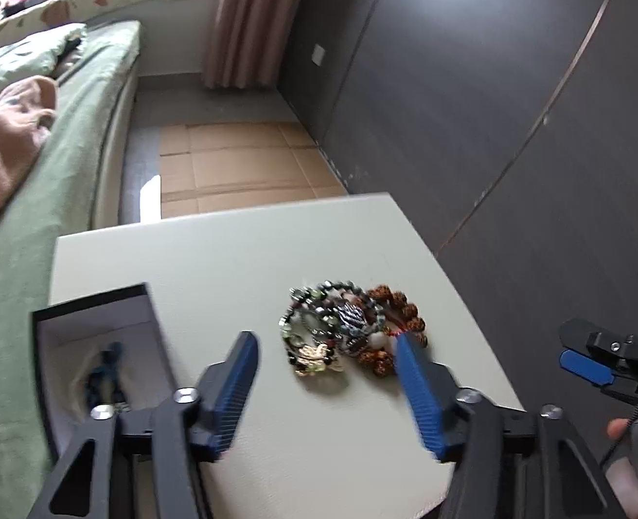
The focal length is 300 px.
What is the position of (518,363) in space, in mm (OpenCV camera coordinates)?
(490, 258, 587)

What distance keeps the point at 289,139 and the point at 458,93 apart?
82.9cm

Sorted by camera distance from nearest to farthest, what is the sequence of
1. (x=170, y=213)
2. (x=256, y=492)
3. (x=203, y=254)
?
(x=256, y=492) → (x=203, y=254) → (x=170, y=213)

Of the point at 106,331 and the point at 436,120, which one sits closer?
the point at 106,331

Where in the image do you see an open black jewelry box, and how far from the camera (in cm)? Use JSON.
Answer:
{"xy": [95, 354], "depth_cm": 18.4}

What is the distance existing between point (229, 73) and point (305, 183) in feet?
2.72

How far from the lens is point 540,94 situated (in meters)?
0.43

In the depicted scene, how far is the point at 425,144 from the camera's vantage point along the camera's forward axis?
30.04 inches

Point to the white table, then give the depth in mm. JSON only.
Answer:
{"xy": [226, 270], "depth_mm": 284}

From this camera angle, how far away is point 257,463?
18.5cm

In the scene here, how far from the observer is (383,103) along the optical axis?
873 millimetres

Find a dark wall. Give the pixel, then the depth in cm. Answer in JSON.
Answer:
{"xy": [493, 90], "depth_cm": 53.1}

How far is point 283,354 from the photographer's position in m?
0.25

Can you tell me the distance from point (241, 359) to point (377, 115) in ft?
3.26

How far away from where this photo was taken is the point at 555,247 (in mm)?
485

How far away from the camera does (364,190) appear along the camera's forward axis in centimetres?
105.2

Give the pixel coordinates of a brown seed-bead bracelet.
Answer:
[398,325]

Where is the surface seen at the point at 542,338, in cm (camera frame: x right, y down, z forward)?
(50.8, 18.1, 52.5)

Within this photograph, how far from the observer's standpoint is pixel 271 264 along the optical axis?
30.3cm

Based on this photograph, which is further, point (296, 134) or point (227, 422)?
point (296, 134)

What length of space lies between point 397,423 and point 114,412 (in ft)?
0.77

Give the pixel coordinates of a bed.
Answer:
(56,139)
